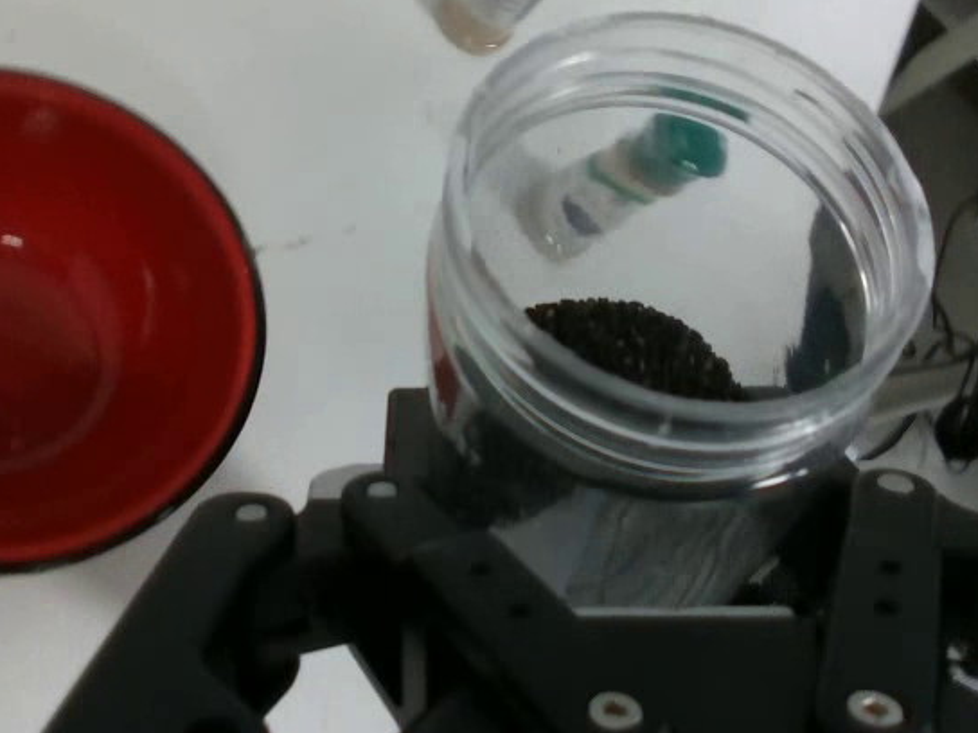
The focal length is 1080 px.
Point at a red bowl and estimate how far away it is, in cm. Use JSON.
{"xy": [51, 324], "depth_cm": 37.5}
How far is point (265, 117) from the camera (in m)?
0.442
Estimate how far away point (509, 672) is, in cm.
9.9
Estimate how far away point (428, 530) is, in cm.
13.2
